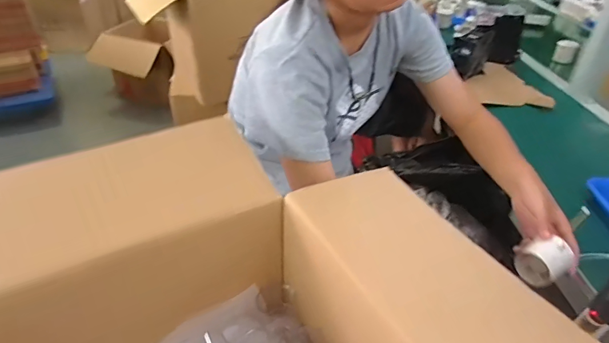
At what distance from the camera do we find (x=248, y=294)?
1.989ft

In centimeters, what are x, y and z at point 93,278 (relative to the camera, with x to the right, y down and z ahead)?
(-34.9, 17.7, 68.7)

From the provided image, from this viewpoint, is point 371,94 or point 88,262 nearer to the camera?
point 88,262

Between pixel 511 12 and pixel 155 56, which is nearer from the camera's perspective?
pixel 511 12

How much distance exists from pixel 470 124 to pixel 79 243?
0.734 m

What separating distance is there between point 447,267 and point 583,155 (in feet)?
2.167

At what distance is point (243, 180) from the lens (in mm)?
806

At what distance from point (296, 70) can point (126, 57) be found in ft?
6.123

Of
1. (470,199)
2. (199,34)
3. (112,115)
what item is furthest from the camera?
(112,115)

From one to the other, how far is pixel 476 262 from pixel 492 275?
0.022 metres

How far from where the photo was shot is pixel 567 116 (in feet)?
3.194

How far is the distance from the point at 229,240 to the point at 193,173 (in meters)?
0.145

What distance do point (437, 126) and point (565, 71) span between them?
53.8 centimetres

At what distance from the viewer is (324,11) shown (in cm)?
66.0

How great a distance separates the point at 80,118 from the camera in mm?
2455

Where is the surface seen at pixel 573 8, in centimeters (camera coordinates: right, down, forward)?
(115.3, -69.6, 178.0)

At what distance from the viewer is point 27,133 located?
2.302m

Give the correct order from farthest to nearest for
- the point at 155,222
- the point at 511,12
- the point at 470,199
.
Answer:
the point at 511,12 > the point at 470,199 > the point at 155,222

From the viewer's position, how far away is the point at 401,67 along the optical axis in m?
0.831

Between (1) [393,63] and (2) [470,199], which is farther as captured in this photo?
(2) [470,199]

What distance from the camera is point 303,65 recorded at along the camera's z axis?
622mm

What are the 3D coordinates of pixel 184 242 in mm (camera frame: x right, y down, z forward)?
(-224, 132, 775)

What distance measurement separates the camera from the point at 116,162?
0.732m
